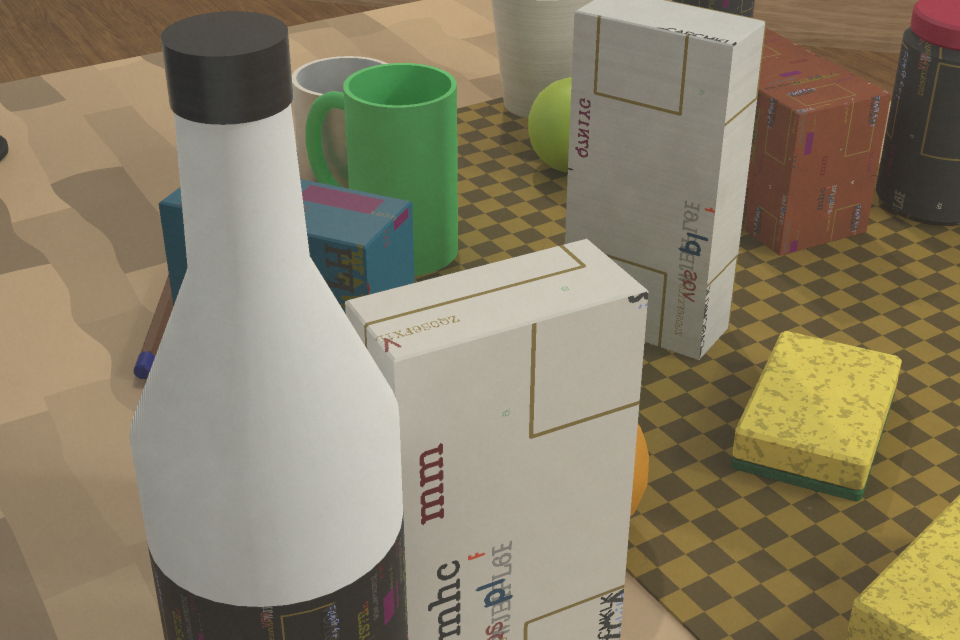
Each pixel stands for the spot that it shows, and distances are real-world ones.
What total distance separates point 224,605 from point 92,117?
0.711 m

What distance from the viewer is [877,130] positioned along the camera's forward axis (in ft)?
2.657

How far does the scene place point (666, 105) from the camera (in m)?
0.667

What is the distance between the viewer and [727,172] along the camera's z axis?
678 mm

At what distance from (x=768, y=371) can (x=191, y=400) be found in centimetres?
39.9

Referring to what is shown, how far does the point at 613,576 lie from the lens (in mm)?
507

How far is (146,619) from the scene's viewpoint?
56.9cm

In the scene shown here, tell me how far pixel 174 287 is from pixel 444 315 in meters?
0.157

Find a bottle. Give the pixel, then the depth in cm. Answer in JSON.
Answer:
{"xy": [261, 381], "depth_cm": 34.3}

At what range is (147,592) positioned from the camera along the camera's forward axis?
583 millimetres

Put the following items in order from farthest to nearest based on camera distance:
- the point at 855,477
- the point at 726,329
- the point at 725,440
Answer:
the point at 726,329, the point at 725,440, the point at 855,477

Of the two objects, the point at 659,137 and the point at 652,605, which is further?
the point at 659,137

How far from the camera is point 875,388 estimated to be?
26.24 inches

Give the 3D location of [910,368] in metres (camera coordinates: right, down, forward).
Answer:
(0.234, 0.026, 0.724)

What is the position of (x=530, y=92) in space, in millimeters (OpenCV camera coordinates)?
(37, -168, 984)

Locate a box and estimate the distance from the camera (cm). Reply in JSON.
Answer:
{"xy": [664, 154], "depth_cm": 68.1}

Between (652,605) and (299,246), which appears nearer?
(299,246)

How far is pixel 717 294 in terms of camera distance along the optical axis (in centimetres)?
72.2

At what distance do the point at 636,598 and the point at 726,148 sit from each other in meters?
0.230
